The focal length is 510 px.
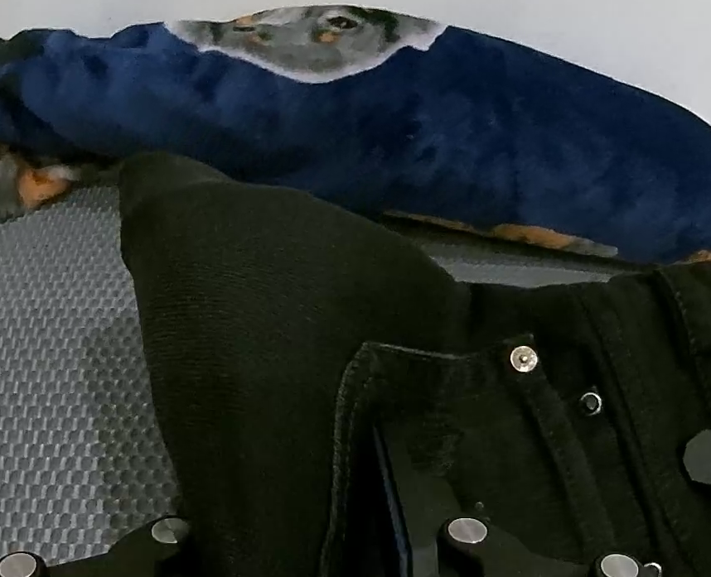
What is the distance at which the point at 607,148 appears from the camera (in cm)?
28.4

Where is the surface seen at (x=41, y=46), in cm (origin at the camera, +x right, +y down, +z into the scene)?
(-15.5, -12.3, 20.0)

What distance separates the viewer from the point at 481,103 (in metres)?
0.249

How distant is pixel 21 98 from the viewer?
0.634ft

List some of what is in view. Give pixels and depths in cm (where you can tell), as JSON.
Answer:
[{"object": "rivet", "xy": [523, 358]}, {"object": "black jeans", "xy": [281, 336]}, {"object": "blue plush blanket", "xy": [397, 129], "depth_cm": 23.9}]

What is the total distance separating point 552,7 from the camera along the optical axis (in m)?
0.305

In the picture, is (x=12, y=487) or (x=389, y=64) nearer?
(x=12, y=487)

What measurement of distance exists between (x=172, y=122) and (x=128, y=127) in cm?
2.2

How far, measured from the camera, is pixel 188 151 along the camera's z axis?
229 mm

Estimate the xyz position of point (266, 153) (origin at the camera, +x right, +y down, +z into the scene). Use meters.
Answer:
(-0.042, -0.065, 0.236)

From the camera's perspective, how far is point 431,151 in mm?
247

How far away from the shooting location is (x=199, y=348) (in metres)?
0.101

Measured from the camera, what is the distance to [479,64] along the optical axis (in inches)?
9.85

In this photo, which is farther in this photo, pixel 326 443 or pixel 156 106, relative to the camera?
pixel 156 106

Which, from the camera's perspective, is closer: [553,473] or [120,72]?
[553,473]

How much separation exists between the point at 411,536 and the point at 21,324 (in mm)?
179

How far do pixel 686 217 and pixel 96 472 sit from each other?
40.0 centimetres

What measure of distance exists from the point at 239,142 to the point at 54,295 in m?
0.110
